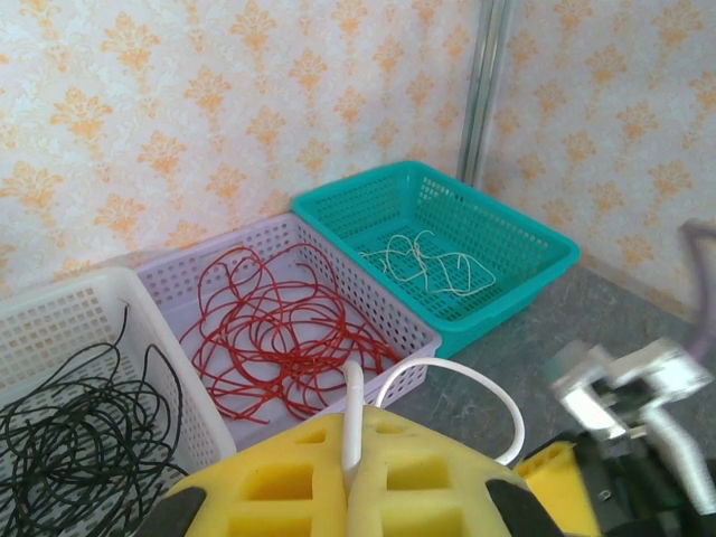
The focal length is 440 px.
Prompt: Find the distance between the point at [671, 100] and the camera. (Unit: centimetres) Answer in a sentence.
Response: From the lens, the point at [671, 100] is about 58.0 centimetres away.

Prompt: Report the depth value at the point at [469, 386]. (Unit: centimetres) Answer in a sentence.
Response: Looking through the camera, the point at [469, 386] is about 53.2 centimetres away.

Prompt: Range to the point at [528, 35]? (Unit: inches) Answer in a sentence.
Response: Measured from the camera, the point at [528, 35] is 27.6 inches away.

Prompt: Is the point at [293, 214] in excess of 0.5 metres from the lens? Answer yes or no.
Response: Yes.

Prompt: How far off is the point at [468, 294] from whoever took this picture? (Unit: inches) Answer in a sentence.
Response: In camera coordinates, the point at [468, 294] has a depth of 25.8 inches.

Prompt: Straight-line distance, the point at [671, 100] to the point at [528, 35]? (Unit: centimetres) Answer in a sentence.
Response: The estimated distance from the point at [528, 35] to the point at [671, 100] is 24.0 centimetres.

